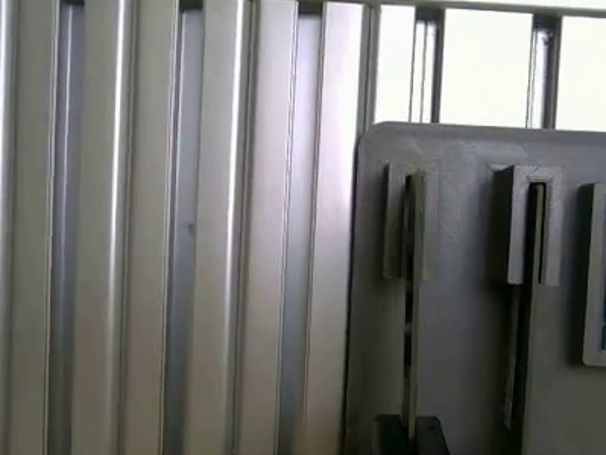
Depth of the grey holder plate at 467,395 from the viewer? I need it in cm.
I'd estimate 19.2 cm.
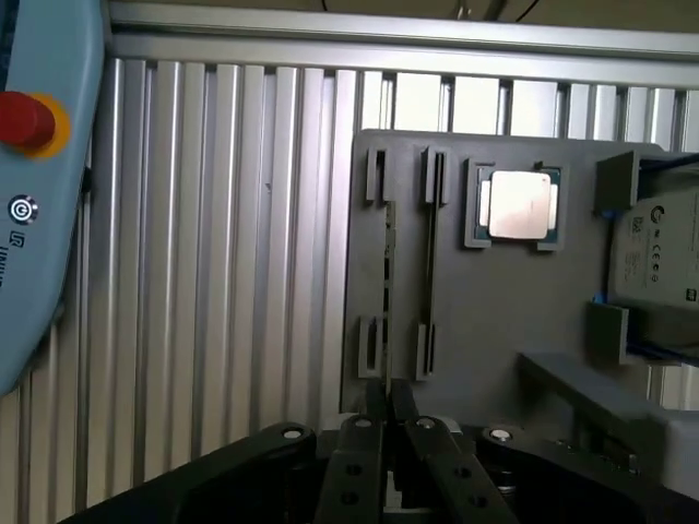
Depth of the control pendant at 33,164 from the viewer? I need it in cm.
I'd estimate 24.7 cm.
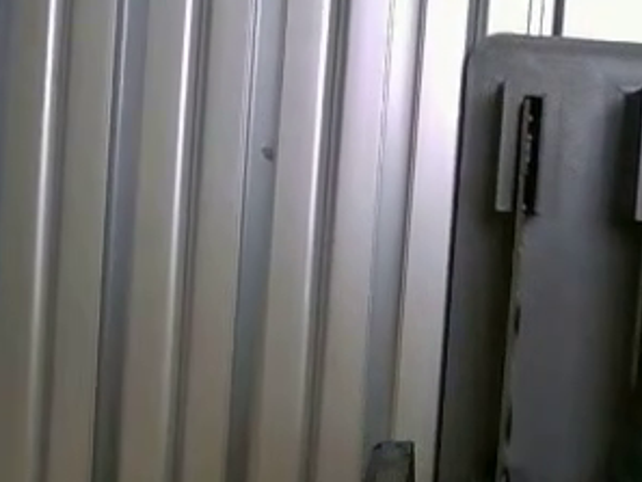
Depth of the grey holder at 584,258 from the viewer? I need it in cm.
I'd estimate 23.5 cm.
